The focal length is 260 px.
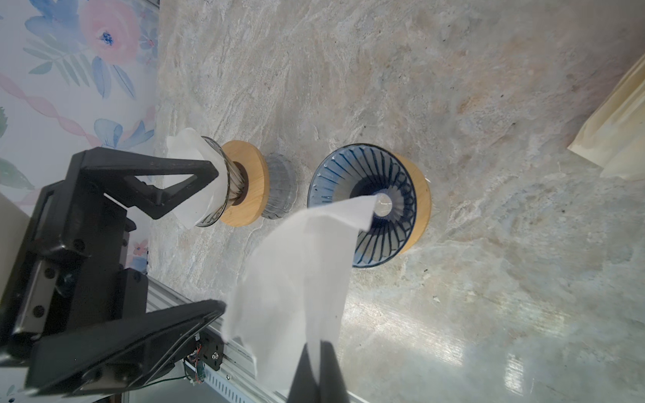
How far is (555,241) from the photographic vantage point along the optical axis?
0.935ft

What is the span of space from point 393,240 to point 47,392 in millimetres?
223

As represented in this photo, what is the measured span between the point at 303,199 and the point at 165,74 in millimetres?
511

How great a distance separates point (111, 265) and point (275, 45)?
1.425 feet

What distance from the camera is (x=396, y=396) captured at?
369mm

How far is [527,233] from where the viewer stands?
0.974ft

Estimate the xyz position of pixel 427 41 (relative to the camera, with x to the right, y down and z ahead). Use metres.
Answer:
(0.138, -0.198, 0.349)

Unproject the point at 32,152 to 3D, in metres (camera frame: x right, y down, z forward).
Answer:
(-0.623, -0.099, 0.541)

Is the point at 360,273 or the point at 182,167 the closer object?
the point at 182,167

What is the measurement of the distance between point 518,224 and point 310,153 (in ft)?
0.99

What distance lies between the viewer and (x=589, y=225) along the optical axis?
272 millimetres

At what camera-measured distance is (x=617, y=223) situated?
26.2 centimetres

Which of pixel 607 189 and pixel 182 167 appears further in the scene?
pixel 607 189

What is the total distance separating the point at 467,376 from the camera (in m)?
0.33

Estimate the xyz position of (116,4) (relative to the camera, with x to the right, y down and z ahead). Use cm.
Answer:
(-51.2, -46.0, 64.3)

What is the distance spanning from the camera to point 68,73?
1.901 feet

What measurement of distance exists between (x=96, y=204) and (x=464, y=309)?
0.39 meters

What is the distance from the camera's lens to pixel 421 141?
35.2cm

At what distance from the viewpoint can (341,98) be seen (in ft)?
1.35

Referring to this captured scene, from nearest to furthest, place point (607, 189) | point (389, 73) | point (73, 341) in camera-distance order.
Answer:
1. point (73, 341)
2. point (607, 189)
3. point (389, 73)

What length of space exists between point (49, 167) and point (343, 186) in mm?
708

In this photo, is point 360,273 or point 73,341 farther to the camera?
point 360,273

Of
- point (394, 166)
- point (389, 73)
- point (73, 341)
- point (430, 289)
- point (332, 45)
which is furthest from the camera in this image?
point (332, 45)
